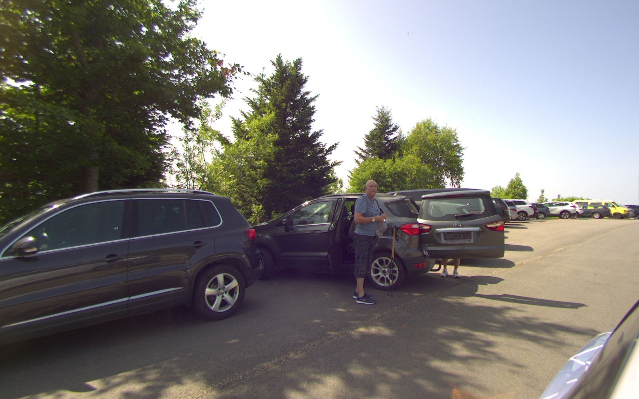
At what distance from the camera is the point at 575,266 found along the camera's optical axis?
756 cm

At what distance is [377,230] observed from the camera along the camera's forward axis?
15.9 feet

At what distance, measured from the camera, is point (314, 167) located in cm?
1481

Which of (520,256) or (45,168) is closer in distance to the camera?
(45,168)

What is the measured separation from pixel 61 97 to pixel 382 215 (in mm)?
6982

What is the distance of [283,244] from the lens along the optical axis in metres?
6.34

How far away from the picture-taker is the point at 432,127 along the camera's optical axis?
30858 mm

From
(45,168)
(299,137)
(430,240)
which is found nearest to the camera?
(430,240)

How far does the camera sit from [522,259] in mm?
8156

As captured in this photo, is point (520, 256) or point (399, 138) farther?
point (399, 138)

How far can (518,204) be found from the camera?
2567cm

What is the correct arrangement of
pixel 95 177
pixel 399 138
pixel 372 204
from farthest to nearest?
pixel 399 138 → pixel 95 177 → pixel 372 204

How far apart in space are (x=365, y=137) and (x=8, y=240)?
27.5 m

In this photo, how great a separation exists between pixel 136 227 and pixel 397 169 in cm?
2229

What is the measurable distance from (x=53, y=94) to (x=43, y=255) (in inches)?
196

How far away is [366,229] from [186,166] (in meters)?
6.64

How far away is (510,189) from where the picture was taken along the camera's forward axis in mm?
40173

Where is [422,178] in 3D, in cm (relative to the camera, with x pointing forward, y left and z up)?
(2592, -841, 131)

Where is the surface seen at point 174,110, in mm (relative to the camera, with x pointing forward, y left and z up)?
(7285, 3100, 1801)

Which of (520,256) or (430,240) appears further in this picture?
(520,256)

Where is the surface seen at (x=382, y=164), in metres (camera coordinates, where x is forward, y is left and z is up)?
(26.08, -5.33, 2.35)

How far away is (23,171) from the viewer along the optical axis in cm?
577

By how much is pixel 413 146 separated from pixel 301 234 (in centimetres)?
2334
